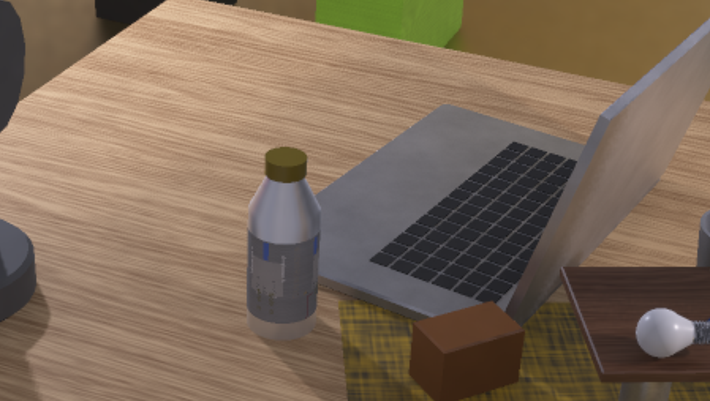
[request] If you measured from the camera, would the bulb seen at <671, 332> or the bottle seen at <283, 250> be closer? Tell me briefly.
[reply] The bulb is closer to the camera.
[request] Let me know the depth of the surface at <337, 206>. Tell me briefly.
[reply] Around 1.2 m.
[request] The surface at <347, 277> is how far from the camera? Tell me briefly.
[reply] Looks like 1.1 m.
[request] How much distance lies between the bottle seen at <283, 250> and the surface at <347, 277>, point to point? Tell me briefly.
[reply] Straight line: 0.1 m.
